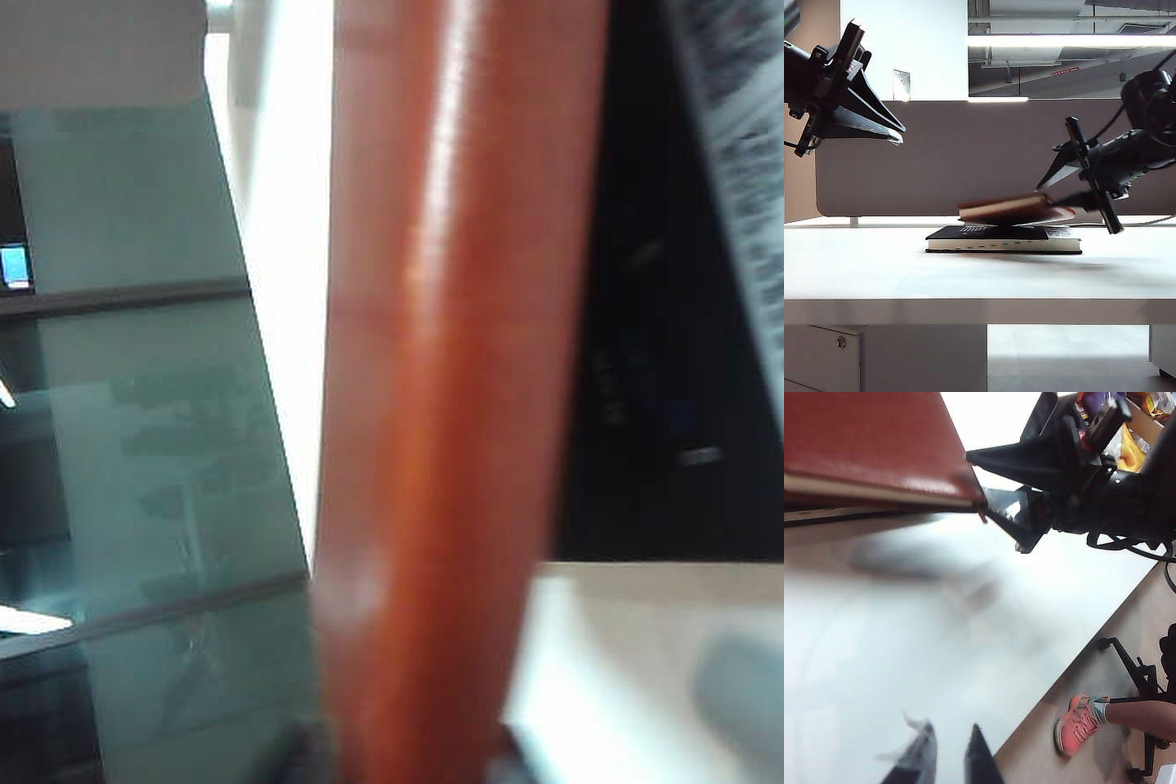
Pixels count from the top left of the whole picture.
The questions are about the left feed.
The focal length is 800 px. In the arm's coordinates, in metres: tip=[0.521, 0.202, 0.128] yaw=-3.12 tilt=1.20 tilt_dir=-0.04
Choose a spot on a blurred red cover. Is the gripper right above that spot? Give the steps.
Blurred red cover: at (453, 397)
Spot straight below the gripper: (415, 720)
Error right in the image: about -0.015 m (as if seen from straight overhead; perspective puts the point's pixel right of the landing spot)
Error up in the image: about 0.034 m
Image right, in the arm's axes = (cos(yaw), sin(yaw)) = (cos(-3.12), sin(-3.12)) = (-1.000, -0.022)
Image up, in the arm's axes = (-sin(yaw), cos(yaw)) = (0.022, -1.000)
Move = error right * image right + error up * image up = -0.015 * (-1.000, -0.022) + 0.034 * (0.022, -1.000) = (0.016, -0.034) m
New position = tip + move = (0.521, 0.202) + (0.016, -0.034) = (0.537, 0.168) m
Distance to move = sqrt(0.016^2 + (-0.034)^2) = 0.038 m
Lined up (within 0.02 m)? 0.038 >= 0.02, so no
